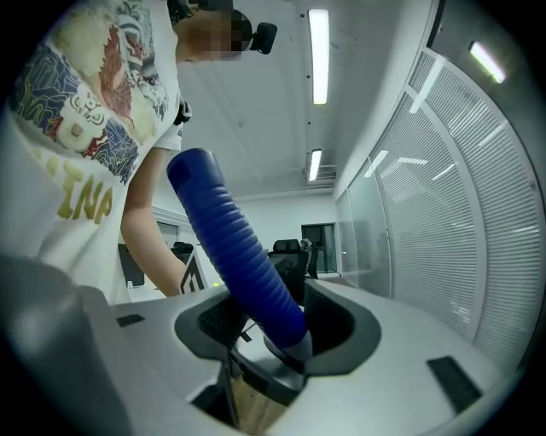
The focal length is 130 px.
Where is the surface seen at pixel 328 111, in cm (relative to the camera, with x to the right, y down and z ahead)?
(116.7, -243.3, 228.1)

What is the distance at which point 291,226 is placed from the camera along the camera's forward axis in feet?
15.78

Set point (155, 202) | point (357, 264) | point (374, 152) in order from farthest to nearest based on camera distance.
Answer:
point (155, 202)
point (357, 264)
point (374, 152)

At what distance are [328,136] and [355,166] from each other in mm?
1090

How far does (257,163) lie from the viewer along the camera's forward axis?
13.950 feet

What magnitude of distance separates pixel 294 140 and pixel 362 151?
5.854 ft

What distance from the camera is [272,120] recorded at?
2.63 metres

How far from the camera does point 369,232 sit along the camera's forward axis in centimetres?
229.3

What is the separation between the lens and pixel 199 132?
2.82 meters

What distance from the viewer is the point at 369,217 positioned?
2297 millimetres

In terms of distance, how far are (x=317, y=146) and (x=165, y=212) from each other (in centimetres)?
553.8

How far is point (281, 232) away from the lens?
15.894 ft

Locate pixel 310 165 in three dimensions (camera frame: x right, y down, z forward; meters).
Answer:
(1.136, -1.790, 4.044)

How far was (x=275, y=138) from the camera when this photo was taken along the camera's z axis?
10.502 ft

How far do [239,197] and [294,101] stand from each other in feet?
13.41

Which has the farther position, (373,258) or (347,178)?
(347,178)

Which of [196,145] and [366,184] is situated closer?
[366,184]
